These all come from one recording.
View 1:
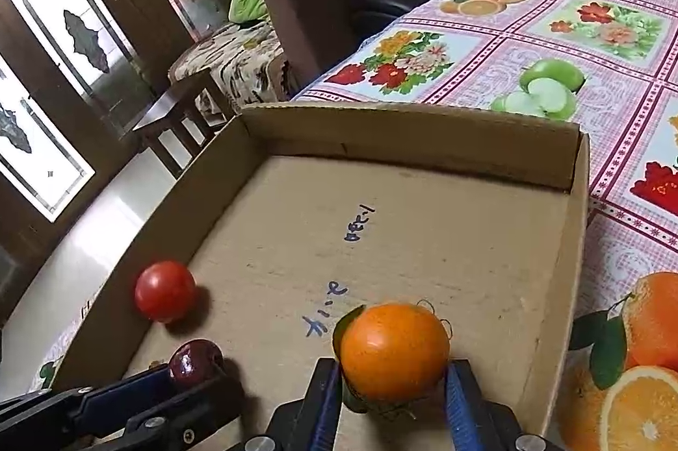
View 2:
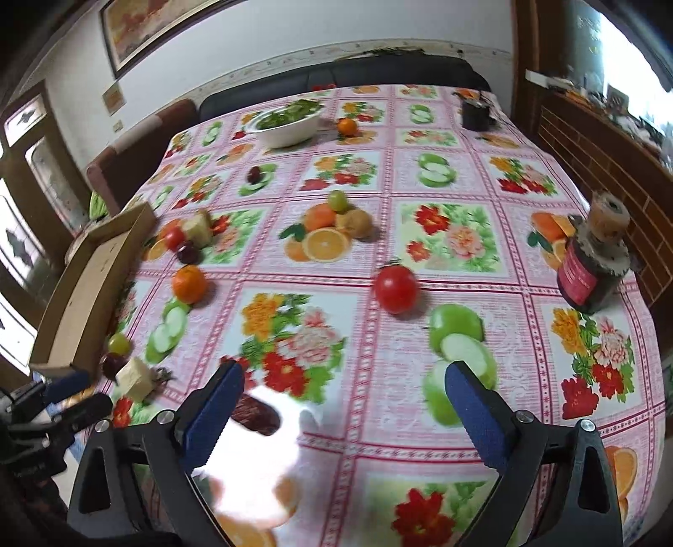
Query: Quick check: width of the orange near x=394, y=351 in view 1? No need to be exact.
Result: around 3 centimetres
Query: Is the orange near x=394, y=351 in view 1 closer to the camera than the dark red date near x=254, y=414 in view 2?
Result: yep
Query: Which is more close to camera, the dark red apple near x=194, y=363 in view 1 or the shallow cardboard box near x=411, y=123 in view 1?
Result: the dark red apple
